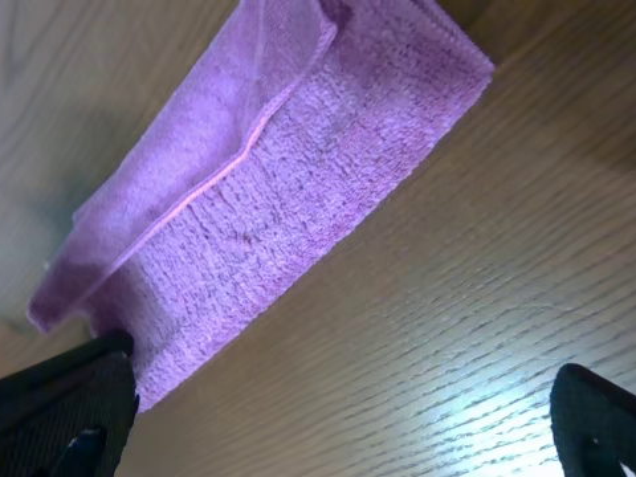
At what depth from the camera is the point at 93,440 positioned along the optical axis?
84mm

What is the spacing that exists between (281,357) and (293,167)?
104mm

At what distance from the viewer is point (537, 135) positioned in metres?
0.154

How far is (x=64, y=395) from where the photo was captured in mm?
79

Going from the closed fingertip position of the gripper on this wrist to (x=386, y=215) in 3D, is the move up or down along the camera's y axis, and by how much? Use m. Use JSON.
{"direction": "up", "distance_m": 0.045}

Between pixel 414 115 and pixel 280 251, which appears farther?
pixel 280 251

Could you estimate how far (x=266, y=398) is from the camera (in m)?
0.247

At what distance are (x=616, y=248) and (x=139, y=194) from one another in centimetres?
24.4

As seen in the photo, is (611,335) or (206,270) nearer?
(611,335)

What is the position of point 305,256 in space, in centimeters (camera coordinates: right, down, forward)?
(-0.6, 0.9, 21.4)

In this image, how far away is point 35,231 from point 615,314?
1.298 ft

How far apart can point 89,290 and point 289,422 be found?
6.49 inches

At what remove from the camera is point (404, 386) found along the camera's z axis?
199mm

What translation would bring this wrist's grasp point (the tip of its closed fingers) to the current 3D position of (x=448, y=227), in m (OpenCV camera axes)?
(0.050, -0.039, 0.082)

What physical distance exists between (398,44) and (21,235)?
352mm

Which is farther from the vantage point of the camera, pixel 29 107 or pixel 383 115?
pixel 29 107

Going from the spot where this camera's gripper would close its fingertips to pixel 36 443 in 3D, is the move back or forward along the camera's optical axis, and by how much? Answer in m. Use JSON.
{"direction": "back", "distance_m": 0.026}

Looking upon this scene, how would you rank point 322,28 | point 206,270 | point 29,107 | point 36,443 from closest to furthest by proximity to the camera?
point 36,443
point 322,28
point 206,270
point 29,107

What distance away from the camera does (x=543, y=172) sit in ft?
0.507

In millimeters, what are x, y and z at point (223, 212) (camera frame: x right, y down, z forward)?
(-50, -14, 232)

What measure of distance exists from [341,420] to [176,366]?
0.115 metres

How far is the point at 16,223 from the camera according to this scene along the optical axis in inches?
14.58

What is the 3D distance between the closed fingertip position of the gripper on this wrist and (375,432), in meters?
0.135

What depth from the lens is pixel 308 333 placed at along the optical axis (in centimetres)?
22.5

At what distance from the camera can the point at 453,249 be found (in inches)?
6.97

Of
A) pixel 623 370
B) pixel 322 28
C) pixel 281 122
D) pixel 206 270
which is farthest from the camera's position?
pixel 206 270

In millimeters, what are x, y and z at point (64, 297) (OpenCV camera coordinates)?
(-179, 42, 312)
